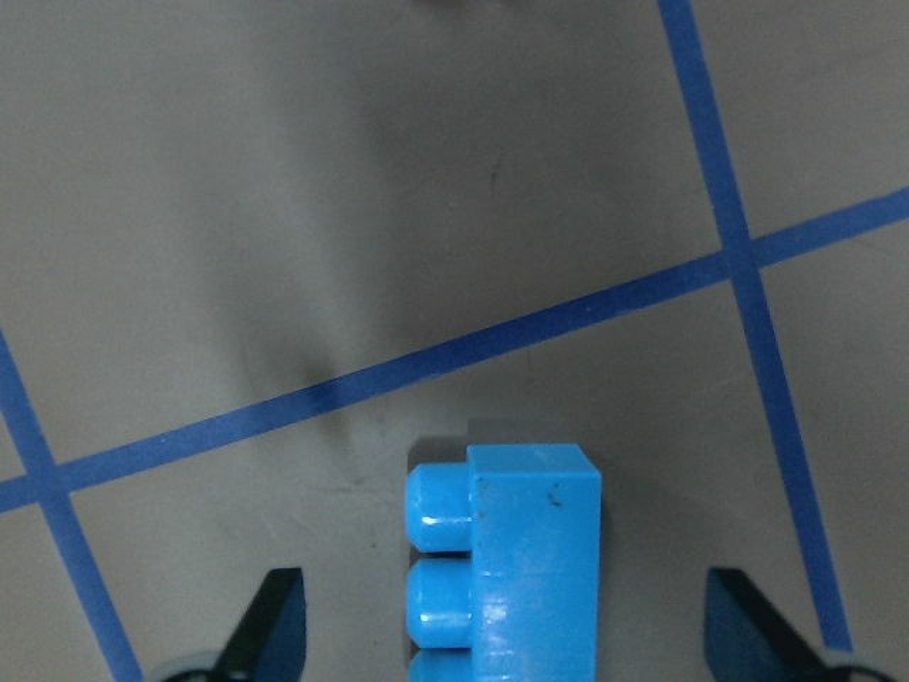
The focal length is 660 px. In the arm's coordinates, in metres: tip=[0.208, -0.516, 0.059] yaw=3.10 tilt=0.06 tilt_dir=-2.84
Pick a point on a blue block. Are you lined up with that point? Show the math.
Blue block: at (506, 610)
Where the gripper would land: (495, 531)
Offset right in the picture ≈ 0.003 m
Offset up in the picture ≈ -0.025 m
Picture right, in the arm's axes = (cos(yaw), sin(yaw)) = (cos(3.10), sin(3.10)) = (-0.999, 0.042)
Picture up, in the arm's axes = (-sin(yaw), cos(yaw)) = (-0.042, -0.999)
Move = offset right × picture right + offset up × picture up = 0.003 × (-0.999, 0.042) + (-0.025) × (-0.042, -0.999) = (-0.002, 0.025) m
Goal = tip + move = (0.208, -0.516) + (-0.002, 0.025) = (0.206, -0.491) m
Length of the move = √((-0.002)² + 0.025²) = 0.025 m
Lined up (within 0.02 m)? 0.025 ≥ 0.02, so no
